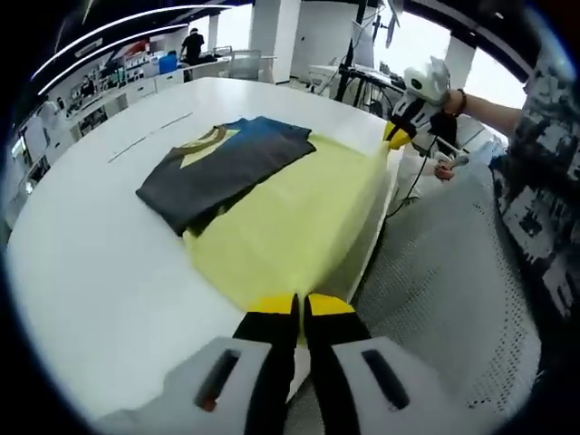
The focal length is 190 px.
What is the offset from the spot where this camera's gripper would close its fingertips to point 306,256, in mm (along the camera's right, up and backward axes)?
(12, 3, -84)

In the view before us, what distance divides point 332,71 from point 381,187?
208.2cm

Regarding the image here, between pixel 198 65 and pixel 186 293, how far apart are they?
2809 millimetres

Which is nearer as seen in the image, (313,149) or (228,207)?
(228,207)

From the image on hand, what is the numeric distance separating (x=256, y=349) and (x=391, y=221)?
259mm

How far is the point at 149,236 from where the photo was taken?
0.19 m

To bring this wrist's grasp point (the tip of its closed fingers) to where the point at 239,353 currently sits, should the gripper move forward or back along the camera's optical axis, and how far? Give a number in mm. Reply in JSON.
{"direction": "back", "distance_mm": 70}

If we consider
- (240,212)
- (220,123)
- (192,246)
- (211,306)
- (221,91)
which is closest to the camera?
(211,306)

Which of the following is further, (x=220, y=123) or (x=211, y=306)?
(x=220, y=123)

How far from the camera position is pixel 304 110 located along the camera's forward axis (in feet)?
1.69

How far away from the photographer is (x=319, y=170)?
31.4cm

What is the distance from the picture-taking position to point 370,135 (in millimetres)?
459

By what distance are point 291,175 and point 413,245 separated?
20.3 cm

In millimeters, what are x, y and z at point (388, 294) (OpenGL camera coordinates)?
(98, -90, -180)

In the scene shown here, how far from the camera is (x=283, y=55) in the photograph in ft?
10.87

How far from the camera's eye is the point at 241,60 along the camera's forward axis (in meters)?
2.08

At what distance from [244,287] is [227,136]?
0.31 m

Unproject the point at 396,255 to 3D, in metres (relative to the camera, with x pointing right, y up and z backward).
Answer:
(0.121, -0.052, -0.211)

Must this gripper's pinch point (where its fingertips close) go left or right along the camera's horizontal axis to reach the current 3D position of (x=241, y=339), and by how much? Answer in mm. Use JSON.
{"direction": "left", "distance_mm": 21}

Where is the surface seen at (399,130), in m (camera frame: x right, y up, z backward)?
(0.183, 0.149, -0.291)

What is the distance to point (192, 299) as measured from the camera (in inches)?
6.20

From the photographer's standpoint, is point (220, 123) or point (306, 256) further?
point (220, 123)

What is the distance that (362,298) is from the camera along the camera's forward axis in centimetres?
18.8

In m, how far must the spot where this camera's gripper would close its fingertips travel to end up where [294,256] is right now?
0.08

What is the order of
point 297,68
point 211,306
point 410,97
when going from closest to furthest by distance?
point 211,306 → point 410,97 → point 297,68

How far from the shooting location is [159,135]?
0.36 metres

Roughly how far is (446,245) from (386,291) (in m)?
0.08
